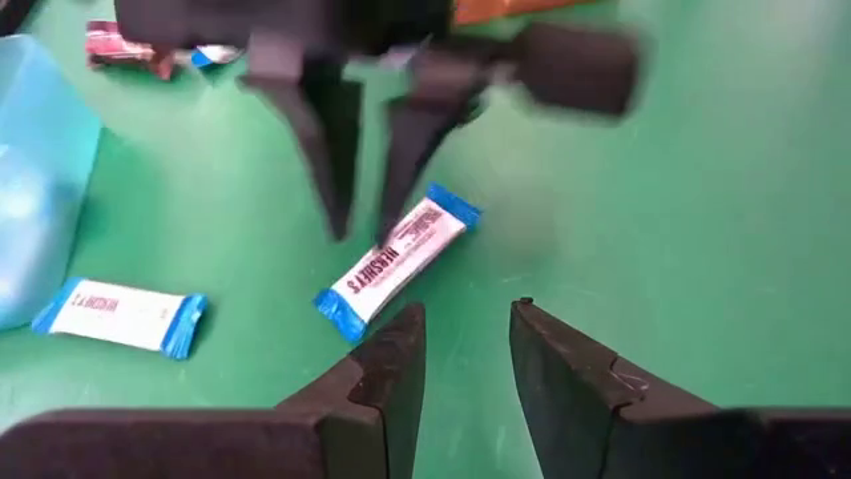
To aim the arm at the teal container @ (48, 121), jog it 251 millimetres left and 36 millimetres up.
The gripper's remaining advance to be level with the teal container is 181 millimetres.
